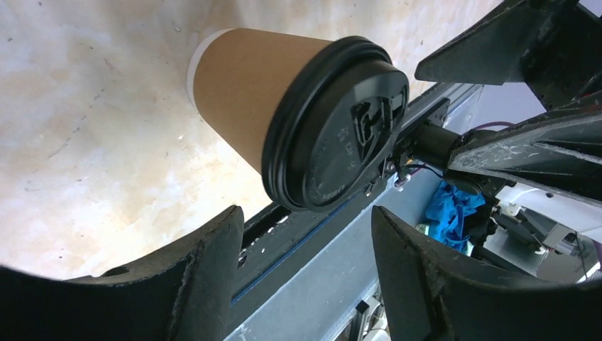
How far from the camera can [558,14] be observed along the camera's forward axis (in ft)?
0.564

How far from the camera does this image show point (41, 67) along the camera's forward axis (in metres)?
0.131

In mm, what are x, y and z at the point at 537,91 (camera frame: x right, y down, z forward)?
(151, -51, 198)

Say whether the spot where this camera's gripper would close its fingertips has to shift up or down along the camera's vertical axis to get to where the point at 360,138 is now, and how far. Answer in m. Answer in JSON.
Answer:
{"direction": "up", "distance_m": 0.035}

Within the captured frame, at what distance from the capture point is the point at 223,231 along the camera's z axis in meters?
0.109

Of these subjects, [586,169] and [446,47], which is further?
[446,47]

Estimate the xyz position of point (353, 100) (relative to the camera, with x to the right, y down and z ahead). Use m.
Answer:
(0.020, -0.029, 0.127)

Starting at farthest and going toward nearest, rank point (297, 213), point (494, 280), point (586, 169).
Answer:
point (297, 213), point (586, 169), point (494, 280)

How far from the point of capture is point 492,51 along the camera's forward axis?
189 millimetres

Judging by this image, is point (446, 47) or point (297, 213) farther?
point (297, 213)

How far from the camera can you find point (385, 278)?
0.116 m

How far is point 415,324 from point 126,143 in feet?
0.555

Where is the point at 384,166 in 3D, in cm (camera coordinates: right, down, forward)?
(11.6, -0.6, 45.5)

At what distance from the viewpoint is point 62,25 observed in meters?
0.129

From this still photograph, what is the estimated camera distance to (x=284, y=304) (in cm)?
43.3

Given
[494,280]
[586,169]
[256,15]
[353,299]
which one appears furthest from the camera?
[353,299]

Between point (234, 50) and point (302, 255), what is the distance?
0.987ft

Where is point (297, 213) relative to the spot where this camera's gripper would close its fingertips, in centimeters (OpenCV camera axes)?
(-1.0, 2.9, 19.9)

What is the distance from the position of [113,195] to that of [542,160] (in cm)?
23.3

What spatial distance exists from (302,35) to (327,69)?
0.417 feet

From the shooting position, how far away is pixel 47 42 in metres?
0.128

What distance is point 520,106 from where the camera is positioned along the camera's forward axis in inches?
26.00

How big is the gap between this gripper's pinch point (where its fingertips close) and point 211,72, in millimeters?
87

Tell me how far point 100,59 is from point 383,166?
0.380m

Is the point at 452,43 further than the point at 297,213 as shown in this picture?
No

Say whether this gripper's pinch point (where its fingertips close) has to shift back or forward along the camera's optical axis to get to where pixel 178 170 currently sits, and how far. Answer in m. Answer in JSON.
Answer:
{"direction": "forward", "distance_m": 0.058}

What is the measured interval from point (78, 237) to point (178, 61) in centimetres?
11.8
